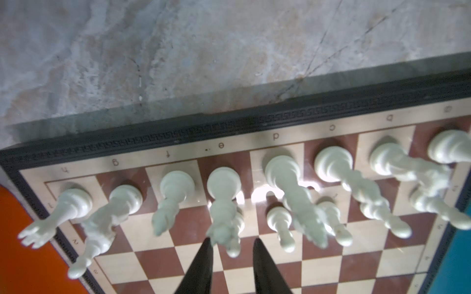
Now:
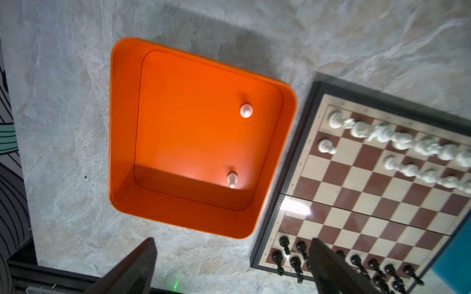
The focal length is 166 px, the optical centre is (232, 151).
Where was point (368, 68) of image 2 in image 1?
[85, 74]
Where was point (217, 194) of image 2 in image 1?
out of view
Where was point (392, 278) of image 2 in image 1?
out of view
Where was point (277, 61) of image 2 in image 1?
out of view
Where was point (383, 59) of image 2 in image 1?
[95, 41]
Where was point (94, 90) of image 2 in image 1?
out of view
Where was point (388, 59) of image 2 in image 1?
[106, 36]
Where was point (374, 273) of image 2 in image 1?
out of view
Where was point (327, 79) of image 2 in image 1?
[38, 129]
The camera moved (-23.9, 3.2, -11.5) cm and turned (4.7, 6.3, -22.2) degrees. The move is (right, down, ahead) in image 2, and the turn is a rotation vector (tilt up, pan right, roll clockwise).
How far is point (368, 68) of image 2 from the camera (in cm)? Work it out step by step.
In image 1: (85, 74)
Lens distortion: small, but non-square pixels can throw off triangulation
Estimated depth ≈ 20.4 cm
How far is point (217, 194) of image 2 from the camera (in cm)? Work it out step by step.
In image 1: out of view, so can't triangulate
Estimated depth ≈ 25.5 cm
